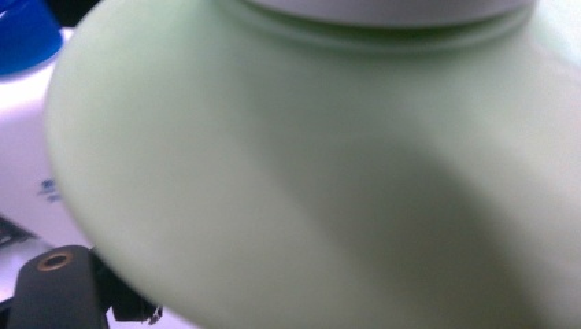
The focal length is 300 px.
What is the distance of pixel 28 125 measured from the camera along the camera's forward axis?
10.97 inches
